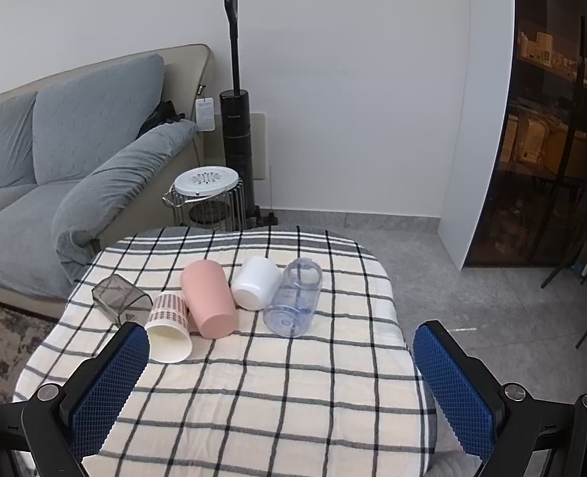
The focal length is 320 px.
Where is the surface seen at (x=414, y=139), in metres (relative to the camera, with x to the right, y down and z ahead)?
(0.557, -0.453, 1.344)

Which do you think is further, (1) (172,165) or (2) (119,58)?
(2) (119,58)

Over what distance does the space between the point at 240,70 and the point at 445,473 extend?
1427 mm

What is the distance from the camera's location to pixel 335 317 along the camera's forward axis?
47.6 cm

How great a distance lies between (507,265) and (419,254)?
1.585ft

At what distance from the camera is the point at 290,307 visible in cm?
48.5

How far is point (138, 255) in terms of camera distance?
0.591 meters

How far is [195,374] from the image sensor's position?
0.379m

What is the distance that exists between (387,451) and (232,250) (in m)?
0.450

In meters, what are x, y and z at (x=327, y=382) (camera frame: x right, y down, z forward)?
(0.045, 0.185, 0.379)

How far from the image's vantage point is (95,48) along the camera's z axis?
1124 mm

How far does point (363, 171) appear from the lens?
4.760 feet

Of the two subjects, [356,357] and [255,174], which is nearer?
[356,357]

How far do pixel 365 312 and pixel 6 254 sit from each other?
1.013 metres

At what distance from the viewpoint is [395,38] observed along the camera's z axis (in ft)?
3.598

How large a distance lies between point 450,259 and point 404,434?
1255 mm

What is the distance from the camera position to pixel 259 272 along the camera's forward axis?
47.5 cm

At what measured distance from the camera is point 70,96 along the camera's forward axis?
1.023 meters

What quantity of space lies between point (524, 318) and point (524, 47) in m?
1.078

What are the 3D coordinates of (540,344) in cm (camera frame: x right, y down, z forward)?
(97.8, 41.9, 92.7)

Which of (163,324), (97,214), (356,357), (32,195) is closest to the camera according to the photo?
(163,324)

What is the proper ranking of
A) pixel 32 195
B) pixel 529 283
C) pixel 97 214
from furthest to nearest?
1. pixel 529 283
2. pixel 32 195
3. pixel 97 214

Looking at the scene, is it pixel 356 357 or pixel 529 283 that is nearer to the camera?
pixel 356 357
